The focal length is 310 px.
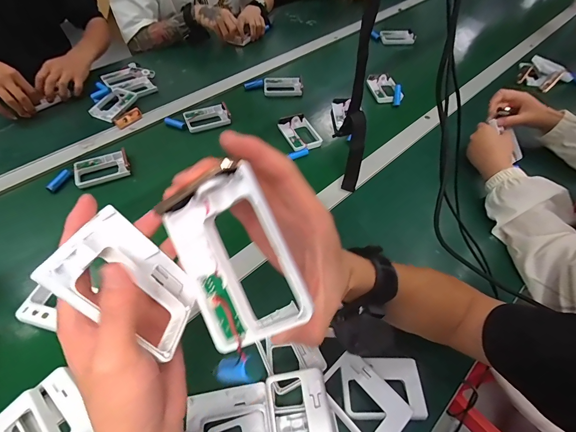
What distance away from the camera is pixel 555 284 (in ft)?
1.42

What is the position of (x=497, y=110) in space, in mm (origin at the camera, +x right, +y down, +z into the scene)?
(409, -207, 604)

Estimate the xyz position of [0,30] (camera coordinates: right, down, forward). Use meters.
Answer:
(-0.717, -0.462, 0.770)

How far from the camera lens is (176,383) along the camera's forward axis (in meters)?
0.21

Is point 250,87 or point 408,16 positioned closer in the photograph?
point 250,87

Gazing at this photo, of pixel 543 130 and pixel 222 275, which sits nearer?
pixel 222 275

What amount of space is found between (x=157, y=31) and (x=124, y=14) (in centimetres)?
11.5

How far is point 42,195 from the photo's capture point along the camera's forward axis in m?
0.58

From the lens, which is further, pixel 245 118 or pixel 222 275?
pixel 245 118

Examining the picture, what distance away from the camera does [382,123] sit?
0.81m

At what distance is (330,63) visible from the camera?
0.75m

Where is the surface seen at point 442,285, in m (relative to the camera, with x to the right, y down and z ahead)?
(0.175, 0.078, 0.351)

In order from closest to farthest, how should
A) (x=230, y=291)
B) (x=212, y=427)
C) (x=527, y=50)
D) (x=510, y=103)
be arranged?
1. (x=230, y=291)
2. (x=212, y=427)
3. (x=510, y=103)
4. (x=527, y=50)

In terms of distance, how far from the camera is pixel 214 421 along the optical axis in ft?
1.14

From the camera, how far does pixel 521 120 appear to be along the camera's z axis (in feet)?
2.02

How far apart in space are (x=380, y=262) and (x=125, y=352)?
8.15 inches

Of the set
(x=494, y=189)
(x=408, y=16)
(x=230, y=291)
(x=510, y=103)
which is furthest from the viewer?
(x=408, y=16)

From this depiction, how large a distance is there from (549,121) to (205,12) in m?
0.92

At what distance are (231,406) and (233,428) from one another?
0.02 meters

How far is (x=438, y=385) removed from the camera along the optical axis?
373mm

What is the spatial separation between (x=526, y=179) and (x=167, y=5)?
43.90 inches

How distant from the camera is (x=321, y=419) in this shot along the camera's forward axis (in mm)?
332

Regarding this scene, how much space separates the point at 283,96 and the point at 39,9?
27.81 inches
